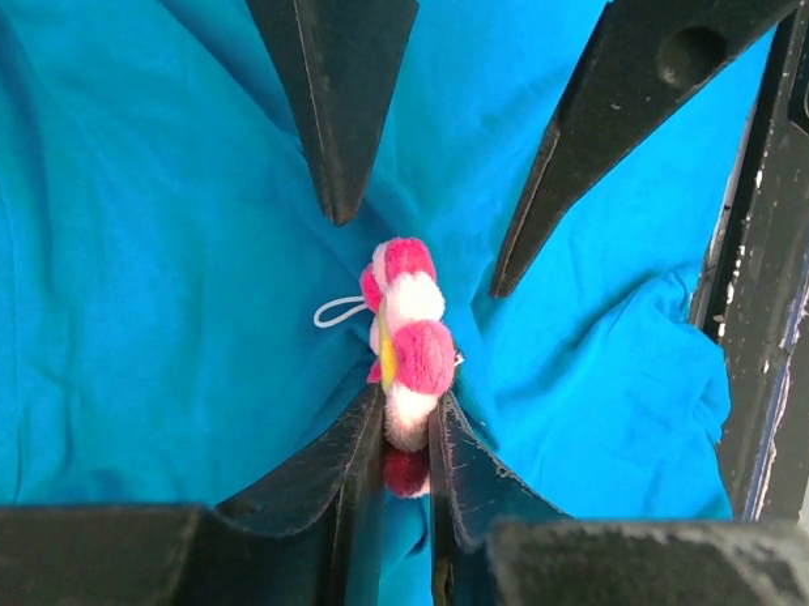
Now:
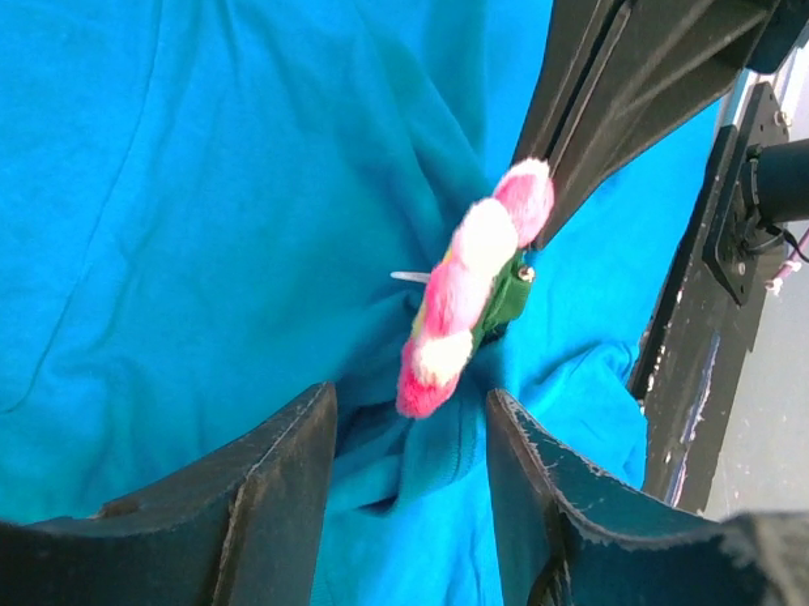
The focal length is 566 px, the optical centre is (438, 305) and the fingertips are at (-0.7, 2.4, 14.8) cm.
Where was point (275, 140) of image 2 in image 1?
[155, 201]
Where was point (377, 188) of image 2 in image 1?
[281, 215]
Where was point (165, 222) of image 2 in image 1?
[82, 330]
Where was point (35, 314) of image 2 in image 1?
out of view
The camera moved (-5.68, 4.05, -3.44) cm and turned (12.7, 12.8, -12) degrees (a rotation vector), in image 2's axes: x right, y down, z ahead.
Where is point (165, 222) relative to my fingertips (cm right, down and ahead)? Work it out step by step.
In image 1: (82, 330)
Lens distortion: small
Without the rotation = (82, 330) rotated by (-12.7, -12.8, 12) degrees = (-150, 368)
Parallax in x = -150 - 165 = -315 px
Pixels from centre = -150 - 438 = -588 px
Depth = (focal length · move right - pixels from centre · move ahead) / parallax = (566 · (-5.68) - (-588) · (-3.44)) / (-315) = (-3214.88 - 2022.72) / (-315) = -5237.6 / (-315) = 16.6 cm
Right of the camera = (x - centre x) · depth / focal length = (165 - 438) · 16.6 / 566 = -8.0 cm
Down from the camera = (y - centre y) · depth / focal length = (222 - 305) · 16.6 / 566 = -2.4 cm
From the fingertips = (right, down, depth) - fingertips = (-8.0, -2.4, 16.6) - (-0.7, 2.4, 14.8) = (-7.3, -4.8, 1.8) cm
Between the fingers? no
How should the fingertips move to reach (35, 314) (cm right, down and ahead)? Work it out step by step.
In image 1: out of view, so can't triangulate
Depth by eye ≈ 14.5 cm
Right of the camera ≈ -10.5 cm
Down from the camera ≈ 0.2 cm
From the fingertips = (right, down, depth) - fingertips = (-10.5, 0.2, 14.5) - (-0.7, 2.4, 14.8) = (-9.8, -2.2, -0.3) cm
Between the fingers? no
